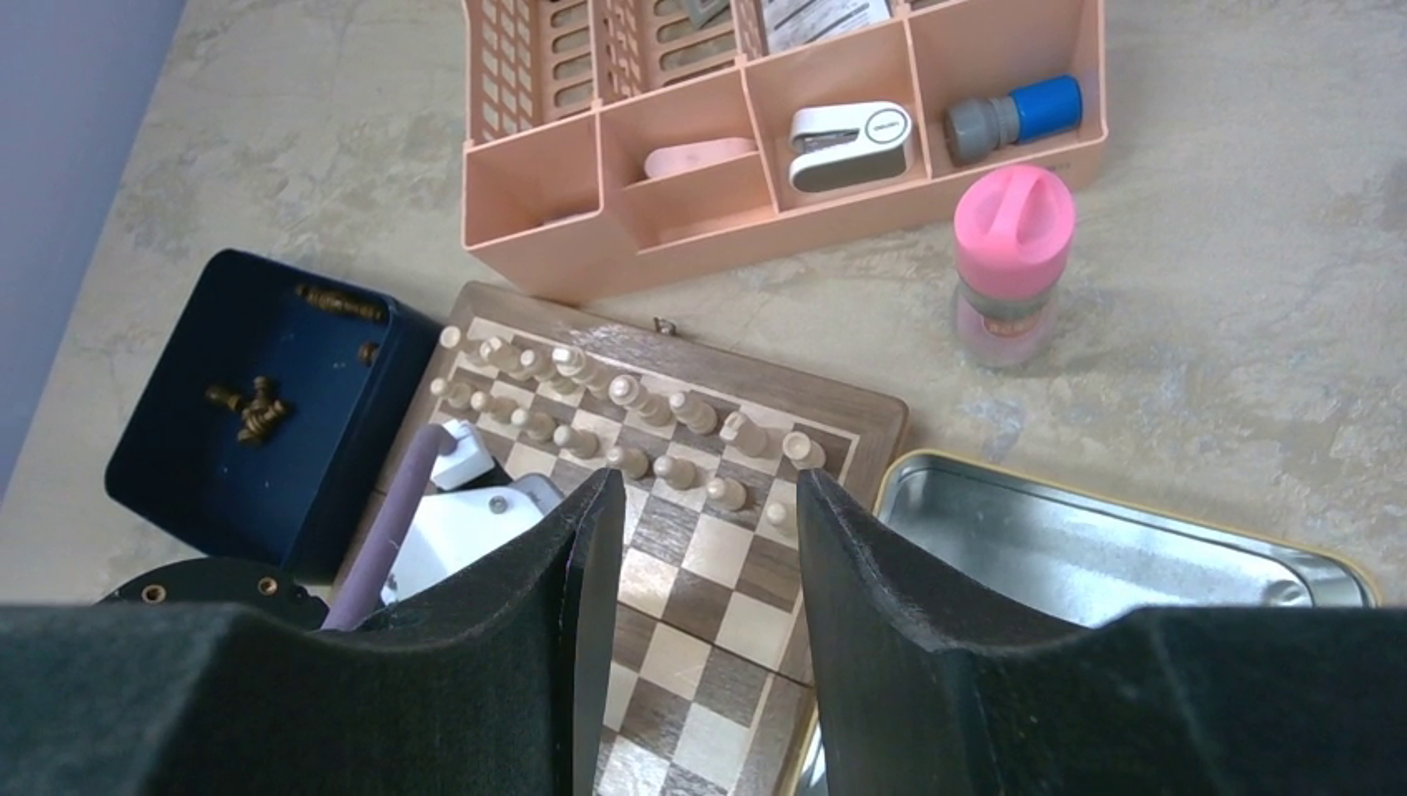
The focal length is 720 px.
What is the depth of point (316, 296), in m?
0.508
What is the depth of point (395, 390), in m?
0.437
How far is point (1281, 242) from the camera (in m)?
0.341
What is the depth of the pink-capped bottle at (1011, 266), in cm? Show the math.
Real span ≈ 3.7 cm
Edge pixels: (958, 266), (1064, 266)
Apparent span = 1064 - 958 = 106 px
Depth = focal length × real span / apparent span = 720 × 3.7 / 106 = 25.1 cm
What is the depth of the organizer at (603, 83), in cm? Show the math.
Real span ≈ 33.0 cm
Edge pixels: (465, 151), (1100, 151)
Apparent span = 1100 - 465 = 635 px
Depth = focal length × real span / apparent span = 720 × 33.0 / 635 = 37.4 cm
